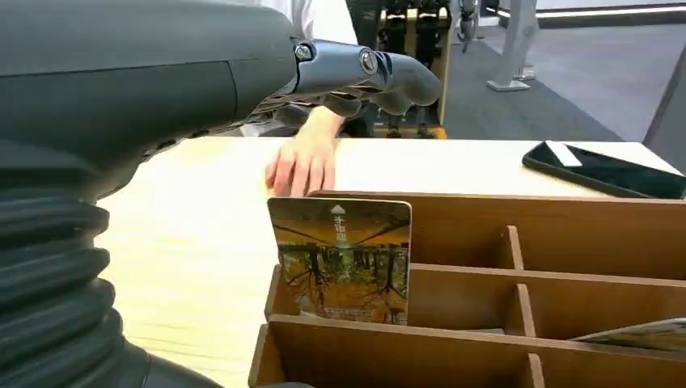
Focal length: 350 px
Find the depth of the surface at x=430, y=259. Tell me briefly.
Roughly 0.162 m from the viewpoint.
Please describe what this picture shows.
A dark robotic hand extends over a table holding a brown divided box with a printed card standing in it, while a person's hand rests on the table behind the box.
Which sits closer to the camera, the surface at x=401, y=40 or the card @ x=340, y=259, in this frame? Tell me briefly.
the card @ x=340, y=259
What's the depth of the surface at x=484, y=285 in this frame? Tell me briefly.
About 0.133 m.
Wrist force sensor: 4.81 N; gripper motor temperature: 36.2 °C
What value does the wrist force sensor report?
4.81 N
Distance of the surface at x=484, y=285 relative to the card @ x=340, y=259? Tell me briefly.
Just about 0.055 m.
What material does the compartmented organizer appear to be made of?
The organizer appears to be made of brown wood or a wood-like board.
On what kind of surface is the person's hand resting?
It is resting on a light-colored tabletop.
